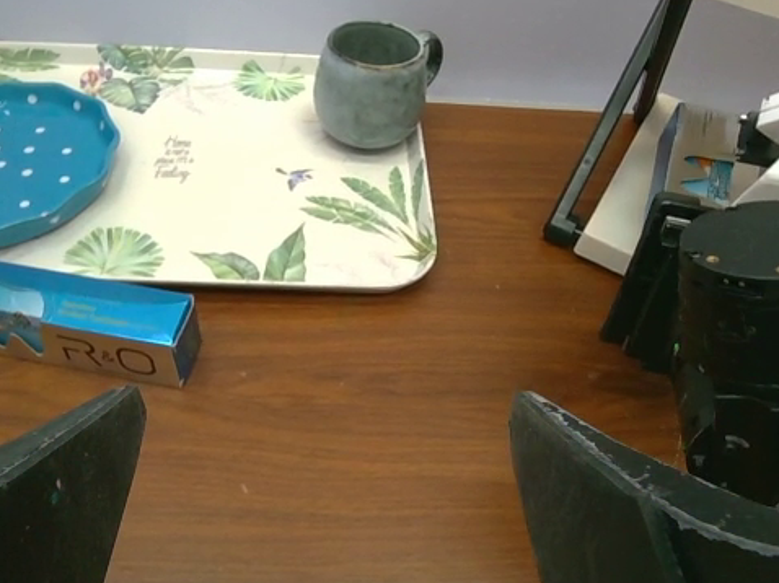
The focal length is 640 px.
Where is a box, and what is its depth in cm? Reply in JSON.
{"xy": [25, 313], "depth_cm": 37.8}
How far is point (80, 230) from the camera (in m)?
0.481
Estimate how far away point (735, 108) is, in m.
0.663
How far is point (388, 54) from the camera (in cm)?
54.7
